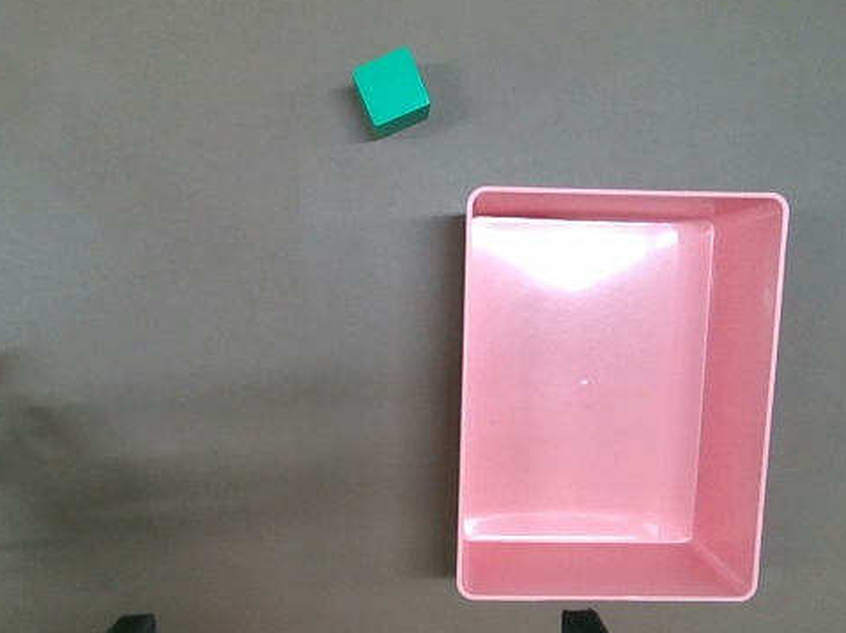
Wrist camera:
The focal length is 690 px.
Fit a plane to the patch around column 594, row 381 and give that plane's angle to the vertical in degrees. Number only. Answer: 90
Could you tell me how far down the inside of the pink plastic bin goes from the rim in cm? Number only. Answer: 9.2
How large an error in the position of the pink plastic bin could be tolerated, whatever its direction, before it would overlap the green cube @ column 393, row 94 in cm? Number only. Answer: 8.0
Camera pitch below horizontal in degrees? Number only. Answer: 87
